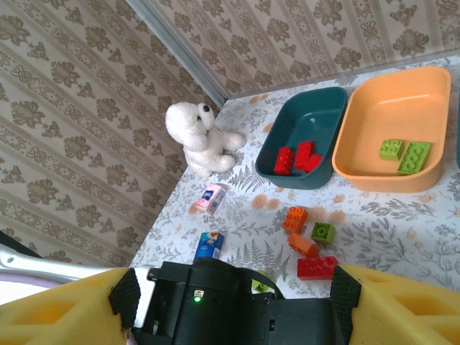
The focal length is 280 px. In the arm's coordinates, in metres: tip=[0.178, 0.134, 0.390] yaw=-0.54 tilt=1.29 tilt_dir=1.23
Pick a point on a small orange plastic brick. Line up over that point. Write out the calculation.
Small orange plastic brick: pixel (300, 244)
Where the gripper would land: below the picture
Offset right in the picture: about -0.100 m
Offset up in the picture: about 0.212 m
Picture right, in the arm's axes = (cos(yaw), sin(yaw)) = (cos(-0.54), sin(-0.54)) = (0.858, -0.514)
Picture up, in the arm's axes = (-sin(yaw), cos(yaw)) = (0.514, 0.858)
Move = offset right * picture right + offset up * picture up = -0.100 * (0.858, -0.514) + 0.212 * (0.514, 0.858) = (0.023, 0.233) m
Goal = tip + move = (0.178, 0.134) + (0.023, 0.233) = (0.201, 0.367) m
Length of the move = sqrt(0.023^2 + 0.233^2) = 0.234 m
Already lined up (within 0.02 m)? 0.234 >= 0.02, so no
